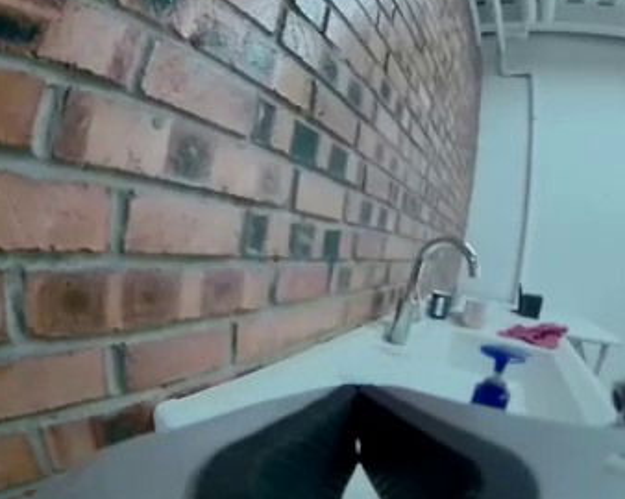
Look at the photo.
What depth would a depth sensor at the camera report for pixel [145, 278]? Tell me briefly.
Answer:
The depth of pixel [145, 278] is 21.5 centimetres.
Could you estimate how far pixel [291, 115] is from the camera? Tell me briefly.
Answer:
The camera is separated from pixel [291, 115] by 31.1 centimetres.
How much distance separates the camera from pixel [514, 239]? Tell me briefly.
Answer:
The depth at pixel [514, 239] is 147.3 centimetres.
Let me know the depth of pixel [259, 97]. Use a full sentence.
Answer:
As far as I can tell, pixel [259, 97] is 27.1 centimetres from the camera.
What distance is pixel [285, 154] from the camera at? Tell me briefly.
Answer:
The depth of pixel [285, 154] is 31.7 centimetres.
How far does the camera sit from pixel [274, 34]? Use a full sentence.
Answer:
The estimated depth of pixel [274, 34] from the camera is 26.3 centimetres.
